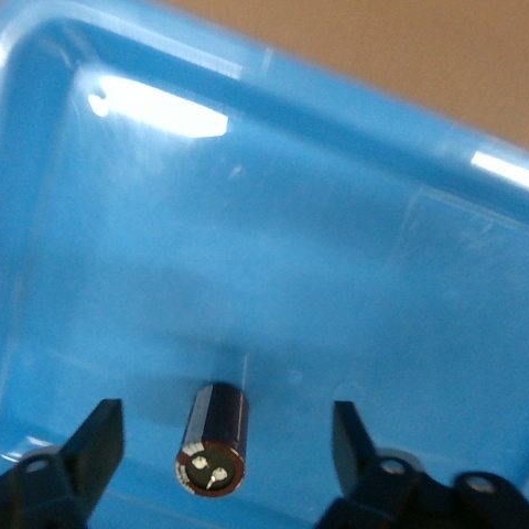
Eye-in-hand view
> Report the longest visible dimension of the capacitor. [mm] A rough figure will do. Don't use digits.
Fifty-one millimetres.
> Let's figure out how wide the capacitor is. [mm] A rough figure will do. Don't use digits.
Twenty-eight millimetres.
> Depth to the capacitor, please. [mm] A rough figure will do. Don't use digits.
One hundred seventy-nine millimetres.
